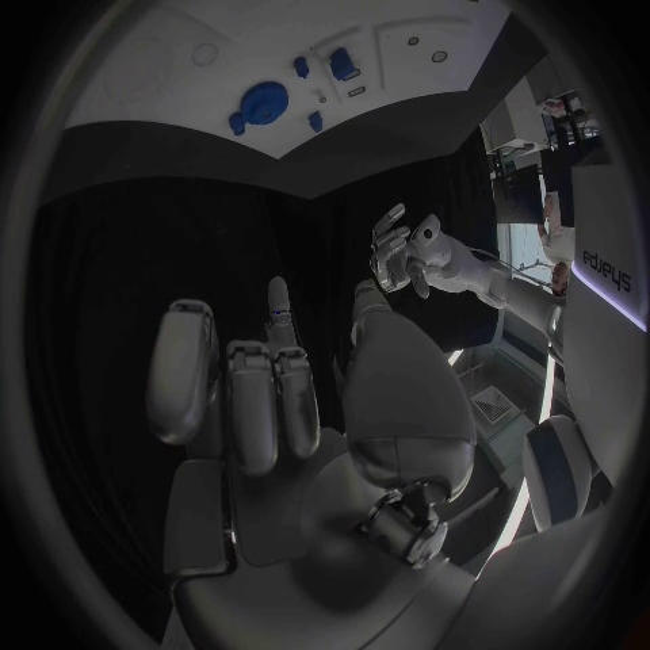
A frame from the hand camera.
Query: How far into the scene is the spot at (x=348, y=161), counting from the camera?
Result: 17.2 in
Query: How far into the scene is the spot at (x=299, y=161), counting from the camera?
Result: 14.4 in
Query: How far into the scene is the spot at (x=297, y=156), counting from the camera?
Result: 13.2 in
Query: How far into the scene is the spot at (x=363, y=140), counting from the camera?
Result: 13.1 in
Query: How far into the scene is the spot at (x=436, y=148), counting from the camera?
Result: 15.8 in
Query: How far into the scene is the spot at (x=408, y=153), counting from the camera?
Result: 17.3 in
